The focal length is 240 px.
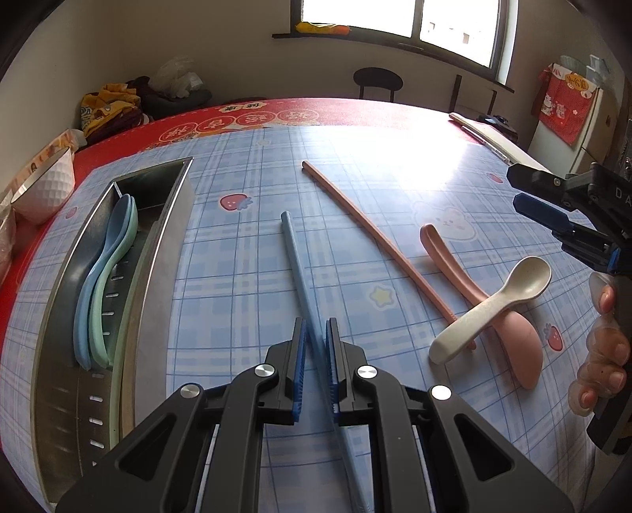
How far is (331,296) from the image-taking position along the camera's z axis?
14.6cm

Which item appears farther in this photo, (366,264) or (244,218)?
(244,218)

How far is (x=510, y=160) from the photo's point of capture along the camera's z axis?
33.1 centimetres

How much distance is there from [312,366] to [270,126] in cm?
34.5

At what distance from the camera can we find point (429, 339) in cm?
12.9

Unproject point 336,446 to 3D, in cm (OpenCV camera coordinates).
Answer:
(1.1, 8.9, 9.2)

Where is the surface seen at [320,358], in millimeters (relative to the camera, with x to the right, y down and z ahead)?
(3, 50, 120)

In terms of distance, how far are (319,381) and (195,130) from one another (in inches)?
16.42

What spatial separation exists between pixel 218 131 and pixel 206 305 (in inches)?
12.24

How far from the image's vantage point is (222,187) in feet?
0.716

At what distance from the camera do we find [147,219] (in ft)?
0.615

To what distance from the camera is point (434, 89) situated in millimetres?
995

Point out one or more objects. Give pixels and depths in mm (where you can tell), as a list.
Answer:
- green spoon (97, 307)
- plaid tablecloth (245, 276): 154 mm
- pink spoon (510, 332): 112 mm
- cream spoon (494, 304): 120 mm

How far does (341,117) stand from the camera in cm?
36.2

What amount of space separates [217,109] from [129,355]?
1.693 ft

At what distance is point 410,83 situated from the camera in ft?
3.204

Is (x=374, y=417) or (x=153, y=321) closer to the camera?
(x=374, y=417)

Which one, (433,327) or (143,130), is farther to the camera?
(143,130)
